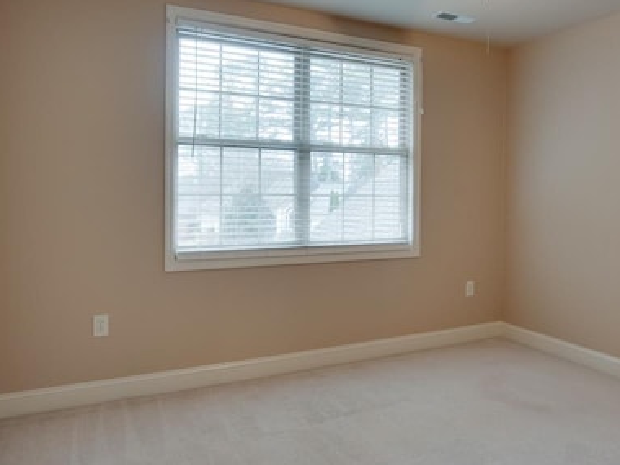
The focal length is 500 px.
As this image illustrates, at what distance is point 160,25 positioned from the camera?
2916 millimetres

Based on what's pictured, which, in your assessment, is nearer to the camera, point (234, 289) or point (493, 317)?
point (234, 289)

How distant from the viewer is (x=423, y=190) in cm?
383

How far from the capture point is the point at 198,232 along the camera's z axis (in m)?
3.11

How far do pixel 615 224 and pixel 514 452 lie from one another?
1.84m

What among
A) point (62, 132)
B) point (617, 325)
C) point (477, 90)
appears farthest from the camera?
point (477, 90)

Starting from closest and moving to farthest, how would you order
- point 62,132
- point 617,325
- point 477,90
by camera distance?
point 62,132
point 617,325
point 477,90

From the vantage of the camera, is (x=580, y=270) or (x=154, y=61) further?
(x=580, y=270)

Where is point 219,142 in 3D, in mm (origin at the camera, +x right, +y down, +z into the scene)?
(-567, -568, 3100)

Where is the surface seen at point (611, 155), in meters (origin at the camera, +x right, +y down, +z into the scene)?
(2.07, -0.53, 3.32)

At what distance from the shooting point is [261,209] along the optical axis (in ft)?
10.7

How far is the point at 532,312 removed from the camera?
3.97 meters

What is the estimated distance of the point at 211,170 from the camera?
122 inches

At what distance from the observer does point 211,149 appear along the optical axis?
3090 mm

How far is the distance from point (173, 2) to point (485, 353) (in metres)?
3.27

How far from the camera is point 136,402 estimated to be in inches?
115

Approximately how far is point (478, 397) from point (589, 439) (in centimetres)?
64

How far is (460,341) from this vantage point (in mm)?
4049

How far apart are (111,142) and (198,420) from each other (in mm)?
1610

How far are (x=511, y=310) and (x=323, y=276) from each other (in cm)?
176

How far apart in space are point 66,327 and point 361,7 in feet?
8.81

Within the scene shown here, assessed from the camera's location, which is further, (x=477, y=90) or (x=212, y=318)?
(x=477, y=90)

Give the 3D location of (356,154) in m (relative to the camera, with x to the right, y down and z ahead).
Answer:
(0.34, -0.58, 3.58)
